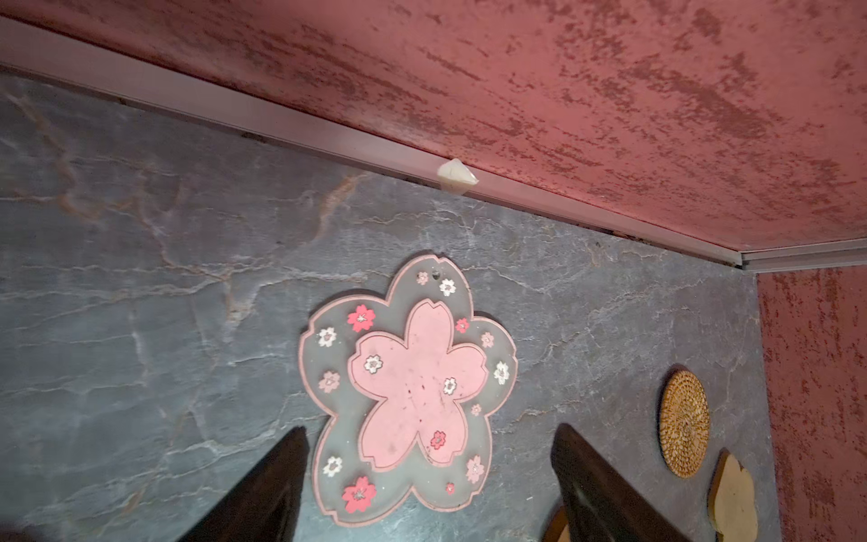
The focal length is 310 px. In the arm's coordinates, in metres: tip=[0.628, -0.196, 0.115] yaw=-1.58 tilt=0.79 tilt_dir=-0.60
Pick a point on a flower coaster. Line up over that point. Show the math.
Flower coaster: pixel (411, 366)
Going straight down, the gripper lands at: (351, 386)
Error right in the picture ≈ 0.038 m
Error up in the picture ≈ 0.008 m
Picture right, in the arm's axes = (cos(yaw), sin(yaw)) = (cos(-1.58), sin(-1.58)) = (-0.009, -1.000)
Picture up, in the arm's axes = (-sin(yaw), cos(yaw)) = (1.000, -0.009)
Move = error right × picture right + error up × picture up = 0.038 × (-0.009, -1.000) + 0.008 × (1.000, -0.009) = (0.008, -0.038) m
Target = tip + move = (0.628, -0.196) + (0.008, -0.038) = (0.636, -0.234) m
Length of the move = √(0.008² + (-0.038)²) = 0.039 m
Lined up before moving (within 0.02 m)? 0.039 ≥ 0.02, so no
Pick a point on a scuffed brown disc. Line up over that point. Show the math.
Scuffed brown disc: pixel (684, 418)
Going straight down, the gripper lands at: (351, 386)
Error right in the picture ≈ 0.380 m
Error up in the picture ≈ -0.070 m
Picture right, in the arm's axes = (cos(yaw), sin(yaw)) = (cos(-1.58), sin(-1.58)) = (-0.009, -1.000)
Picture up, in the arm's axes = (-sin(yaw), cos(yaw)) = (1.000, -0.009)
Move = error right × picture right + error up × picture up = 0.380 × (-0.009, -1.000) + (-0.070) × (1.000, -0.009) = (-0.073, -0.379) m
Target = tip + move = (0.628, -0.196) + (-0.073, -0.379) = (0.555, -0.575) m
Length of the move = √((-0.073)² + (-0.379)²) = 0.386 m
Lined up before moving (within 0.02 m)? 0.386 ≥ 0.02, so no
